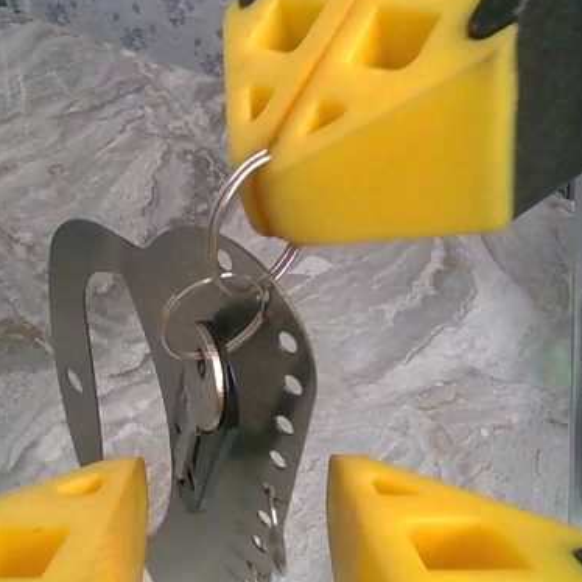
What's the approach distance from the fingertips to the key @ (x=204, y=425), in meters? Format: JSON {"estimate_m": 0.018}
